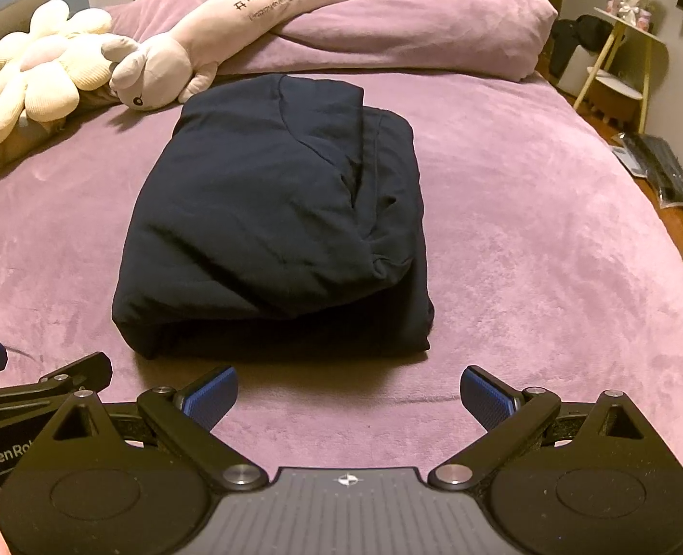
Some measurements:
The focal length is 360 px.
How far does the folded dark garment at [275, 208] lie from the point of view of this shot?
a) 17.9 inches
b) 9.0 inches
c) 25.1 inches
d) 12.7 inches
b
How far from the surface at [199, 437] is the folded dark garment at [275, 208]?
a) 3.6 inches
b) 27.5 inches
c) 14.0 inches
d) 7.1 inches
d
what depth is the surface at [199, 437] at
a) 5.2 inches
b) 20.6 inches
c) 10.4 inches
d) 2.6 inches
d
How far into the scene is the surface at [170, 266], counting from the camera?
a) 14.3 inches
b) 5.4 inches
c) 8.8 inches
c
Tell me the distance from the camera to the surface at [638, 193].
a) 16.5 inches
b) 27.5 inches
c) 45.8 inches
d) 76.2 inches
a
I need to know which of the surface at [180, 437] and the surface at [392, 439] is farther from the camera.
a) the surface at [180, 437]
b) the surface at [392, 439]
b
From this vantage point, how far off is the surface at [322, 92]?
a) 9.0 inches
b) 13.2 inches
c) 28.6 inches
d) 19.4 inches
b
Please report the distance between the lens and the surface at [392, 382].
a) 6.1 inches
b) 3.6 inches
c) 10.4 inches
c
